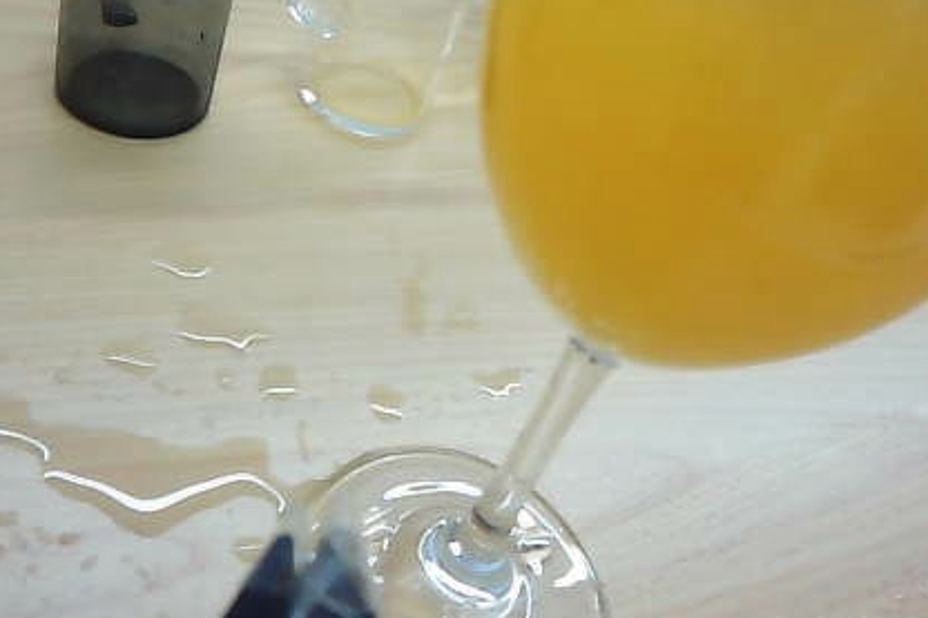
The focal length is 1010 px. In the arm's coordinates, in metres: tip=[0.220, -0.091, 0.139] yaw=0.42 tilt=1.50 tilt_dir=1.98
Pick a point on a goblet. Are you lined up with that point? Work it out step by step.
Goblet: pixel (764, 61)
Going straight down, the gripper lands: below the picture
Offset right in the picture: about 0.037 m
Offset up in the picture: about 0.035 m
Picture right, in the arm's axes = (cos(yaw), sin(yaw)) = (cos(0.42), sin(0.42)) = (0.913, 0.408)
Picture up, in the arm's axes = (-sin(yaw), cos(yaw)) = (-0.408, 0.913)
Move = offset right * picture right + offset up * picture up = 0.037 * (0.913, 0.408) + 0.035 * (-0.408, 0.913) = (0.020, 0.047) m
Target = tip + move = (0.220, -0.091) + (0.020, 0.047) = (0.240, -0.044) m
Distance to move = sqrt(0.020^2 + 0.047^2) = 0.051 m
Lined up (within 0.02 m)? 0.051 >= 0.02, so no
